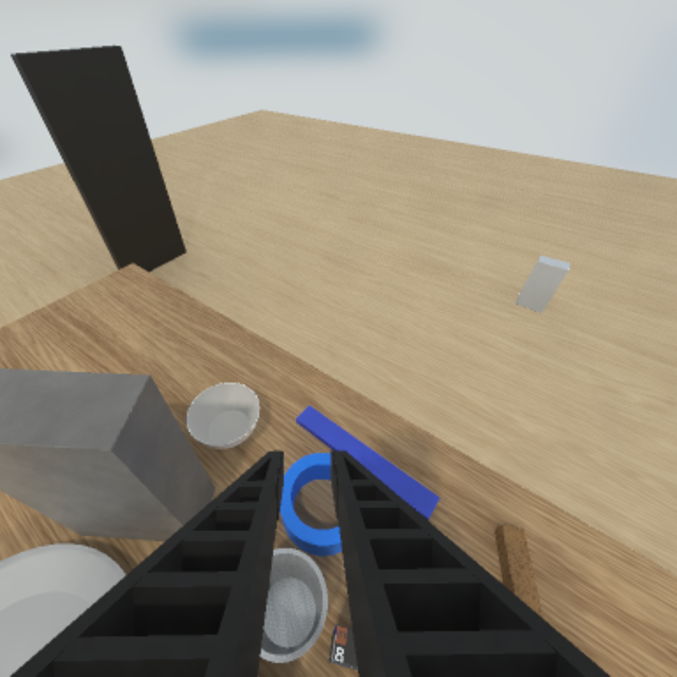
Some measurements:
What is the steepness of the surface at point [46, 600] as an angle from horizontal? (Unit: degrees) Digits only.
1
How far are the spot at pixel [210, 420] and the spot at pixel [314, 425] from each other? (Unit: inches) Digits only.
6
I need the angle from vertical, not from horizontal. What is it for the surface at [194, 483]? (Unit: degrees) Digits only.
0
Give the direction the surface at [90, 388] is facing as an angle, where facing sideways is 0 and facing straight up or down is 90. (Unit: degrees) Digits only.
90
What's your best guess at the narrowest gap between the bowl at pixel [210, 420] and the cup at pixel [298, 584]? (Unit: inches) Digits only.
6
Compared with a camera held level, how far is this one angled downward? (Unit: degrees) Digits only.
45
